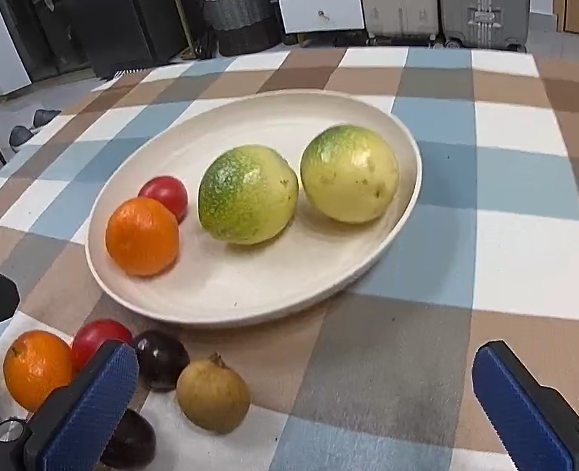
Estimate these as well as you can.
> Order the checked tablecloth @ column 550, row 250 and the spot at column 499, row 85 by distance to the camera: which is closest?
the checked tablecloth @ column 550, row 250
> Which one's nearer, the spot at column 442, row 16 or the tomato @ column 163, row 195?
the tomato @ column 163, row 195
> Depth difference? the plate @ column 259, row 285 vs. the spot at column 510, row 340.
5.2 centimeters
> what is distance of the spot at column 344, row 20 to the camera
162.0 centimeters
> Is the spot at column 426, row 32 less than 64 centimeters out from the lens?
nope
> Would you say the spot at column 475, row 42 is behind the spot at column 326, row 467, depth-wise, from the camera's view?
yep
